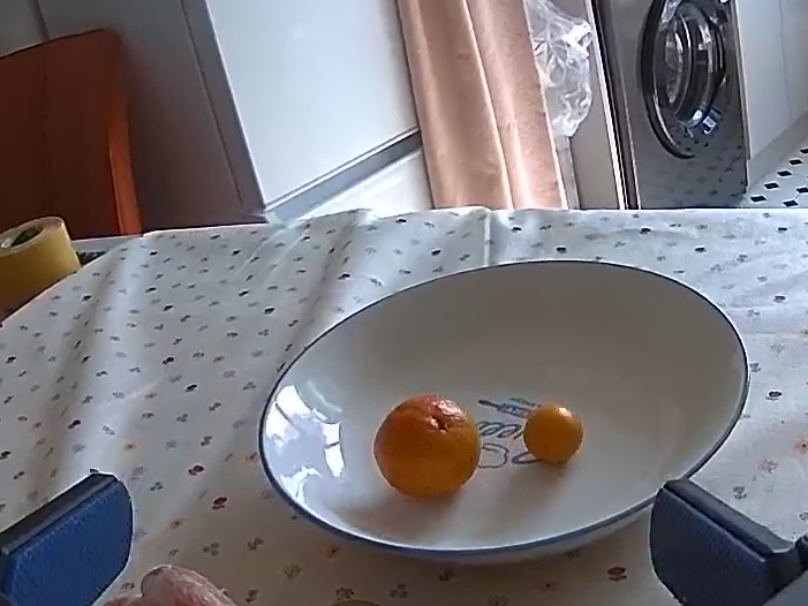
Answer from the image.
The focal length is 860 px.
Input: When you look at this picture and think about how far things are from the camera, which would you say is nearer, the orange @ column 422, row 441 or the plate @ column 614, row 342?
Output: Should be the orange.
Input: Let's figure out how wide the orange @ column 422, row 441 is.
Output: That'd be about 4.2 cm.
